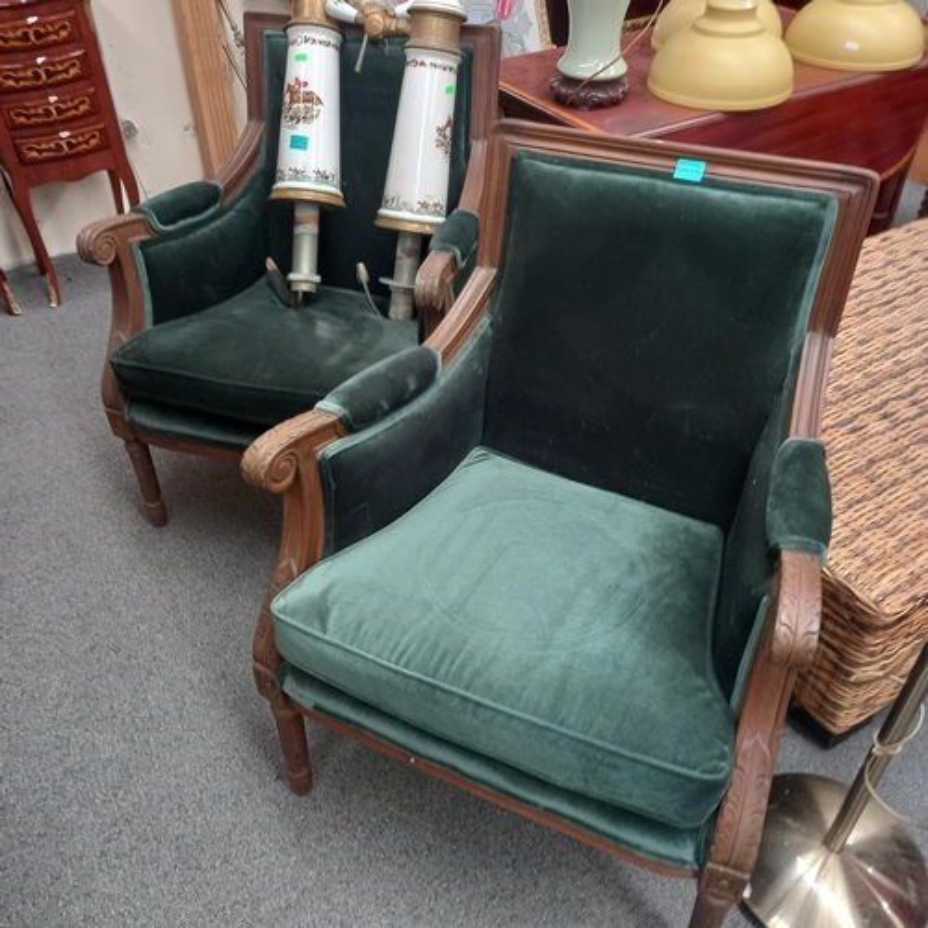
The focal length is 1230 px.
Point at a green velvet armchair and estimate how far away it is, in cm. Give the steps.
Location: (227, 240)
Edge pixels: (123, 440), (487, 28)
Apparent size = √((487 - 123)² + (440 - 28)²) = 550 px
True size ≈ 90.0 cm
Distance from the camera = focal length · true size / apparent size = 1230 · 90.0 / 550 = 201.3 cm
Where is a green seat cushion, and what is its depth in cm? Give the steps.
Location: (533, 633)
Edge pixels: (322, 563), (730, 708)
Apparent size = √((730 - 322)² + (708 - 563)²) = 433 px
True size ≈ 50.6 cm
Distance from the camera = focal length · true size / apparent size = 1230 · 50.6 / 433 = 143.7 cm
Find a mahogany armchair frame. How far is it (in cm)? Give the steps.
Location: (234, 180)
Edge pixels: (104, 385), (494, 32)
Apparent size = √((494 - 104)² + (385 - 32)²) = 526 px
True size ≈ 84.8 cm
Distance from the camera = focal length · true size / apparent size = 1230 · 84.8 / 526 = 198.3 cm
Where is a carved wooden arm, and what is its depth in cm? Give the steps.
Location: (763, 719)
Edge pixels: (693, 927), (808, 555)
Apparent size = √((808 - 693)² + (927 - 555)²) = 389 px
True size ≈ 41.6 cm
Distance from the camera = focal length · true size / apparent size = 1230 · 41.6 / 389 = 131.5 cm
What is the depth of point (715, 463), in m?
1.611
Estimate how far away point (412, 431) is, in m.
1.576
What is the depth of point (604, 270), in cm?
160.4
